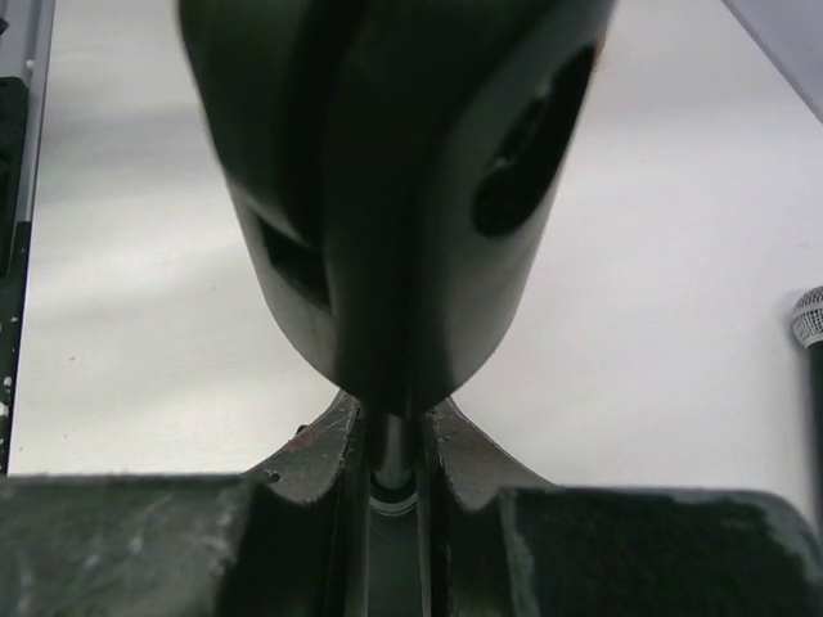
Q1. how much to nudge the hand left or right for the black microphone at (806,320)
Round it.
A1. It comes to 28 centimetres right.

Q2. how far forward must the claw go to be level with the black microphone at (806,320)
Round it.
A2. 14 centimetres.

